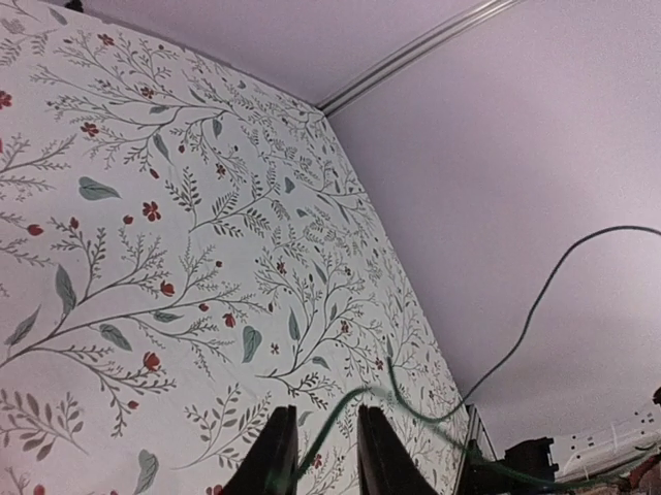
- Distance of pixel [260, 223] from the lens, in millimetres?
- Maybe 347 millimetres.
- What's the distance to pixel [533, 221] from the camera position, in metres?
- Close to 0.593 metres.
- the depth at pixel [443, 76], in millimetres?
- It's roughly 643 millimetres from the lens.
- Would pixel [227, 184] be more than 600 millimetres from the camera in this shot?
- No.
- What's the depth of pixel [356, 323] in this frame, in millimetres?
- Depth: 416 millimetres.
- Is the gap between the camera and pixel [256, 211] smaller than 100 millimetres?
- No.
